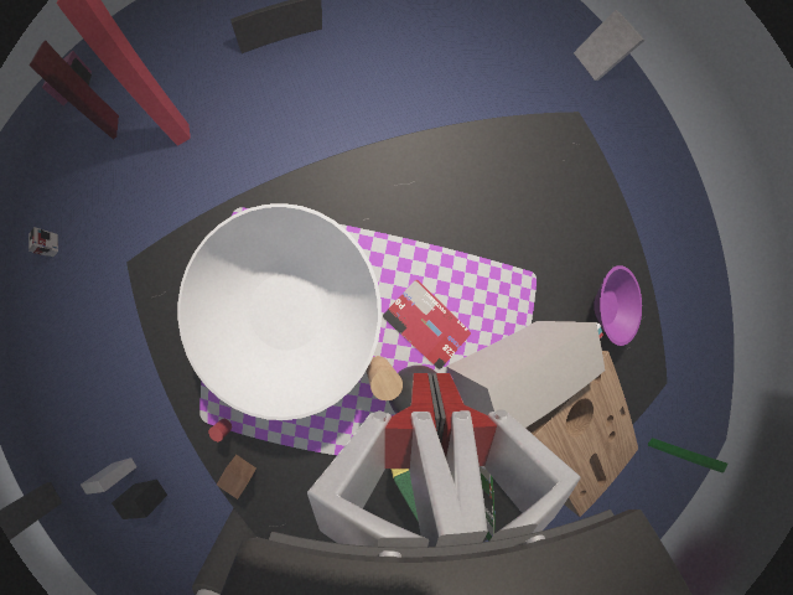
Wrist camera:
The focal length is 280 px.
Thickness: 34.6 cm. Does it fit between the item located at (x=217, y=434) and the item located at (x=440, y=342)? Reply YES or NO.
NO.

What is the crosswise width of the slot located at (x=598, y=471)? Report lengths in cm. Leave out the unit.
1.5

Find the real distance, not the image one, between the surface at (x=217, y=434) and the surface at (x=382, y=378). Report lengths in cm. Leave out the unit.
19.0

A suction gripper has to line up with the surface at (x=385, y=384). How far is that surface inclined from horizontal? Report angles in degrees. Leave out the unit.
0

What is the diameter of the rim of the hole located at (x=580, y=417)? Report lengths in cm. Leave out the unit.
4.5

